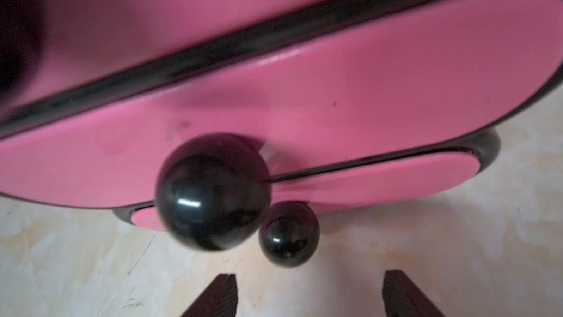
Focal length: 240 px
How far am I from the knob at pixel (x=214, y=187), measured at the fingertips? In millimetres, please. Return JSON. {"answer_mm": 61}
